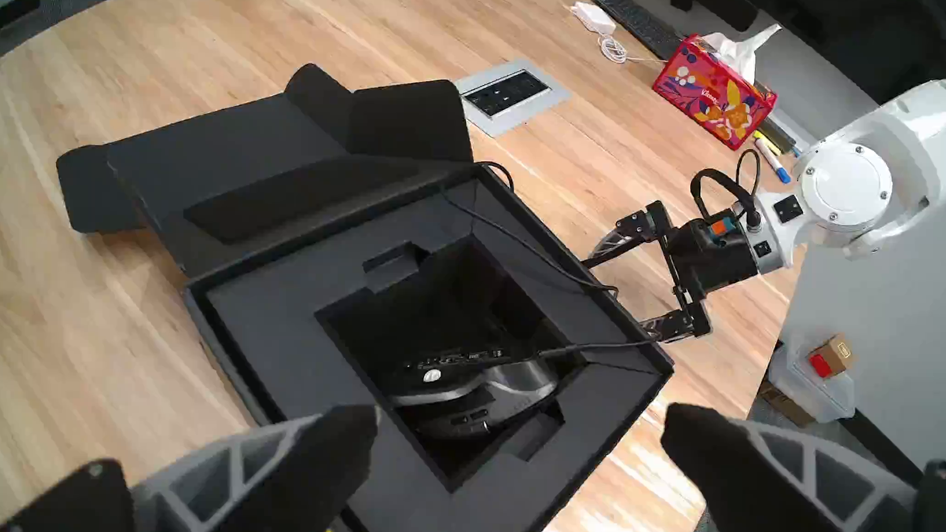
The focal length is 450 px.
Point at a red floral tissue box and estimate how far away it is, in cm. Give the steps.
Location: (698, 82)
Endpoints: (671, 59), (758, 125)
Apparent span = sqrt((758 - 671)^2 + (125 - 59)^2) = 109 px
Physical span: about 22.4 cm
Distance = focal length * physical span / apparent span = 450 * 22.4 / 109 = 92.5 cm
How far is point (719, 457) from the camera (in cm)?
8.7
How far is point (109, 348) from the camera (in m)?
0.304
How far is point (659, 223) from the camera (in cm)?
46.4
